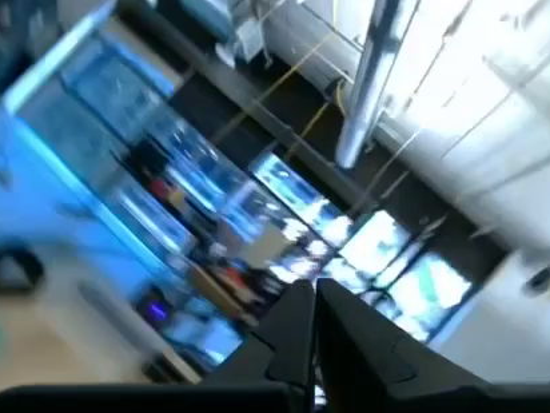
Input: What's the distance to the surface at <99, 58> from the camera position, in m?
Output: ~4.60 m
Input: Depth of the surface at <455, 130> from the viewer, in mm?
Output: ~3492 mm
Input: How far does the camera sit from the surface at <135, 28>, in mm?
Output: ~4656 mm
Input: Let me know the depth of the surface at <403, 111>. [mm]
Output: ~3796 mm
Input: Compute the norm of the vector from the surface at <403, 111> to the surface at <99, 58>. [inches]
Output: ~125 in
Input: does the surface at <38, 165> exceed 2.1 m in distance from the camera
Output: yes
